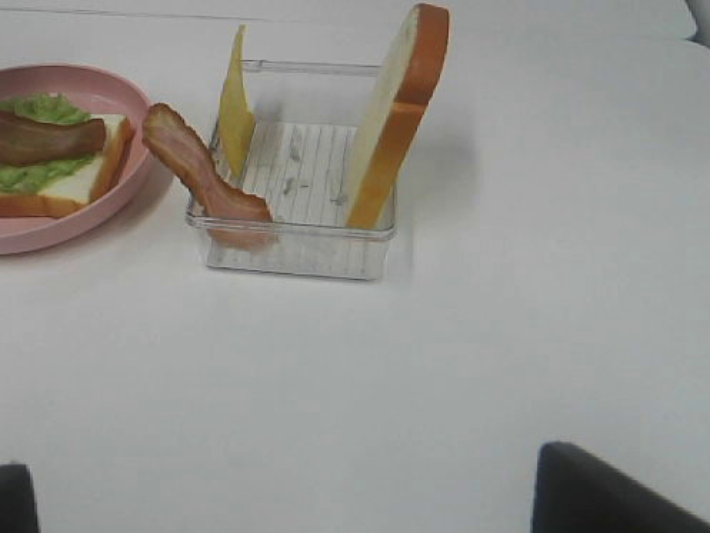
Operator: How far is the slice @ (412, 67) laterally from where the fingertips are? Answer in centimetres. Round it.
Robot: From here, 8 centimetres right.
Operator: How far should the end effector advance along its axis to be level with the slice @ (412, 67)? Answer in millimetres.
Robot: Still 324 millimetres.
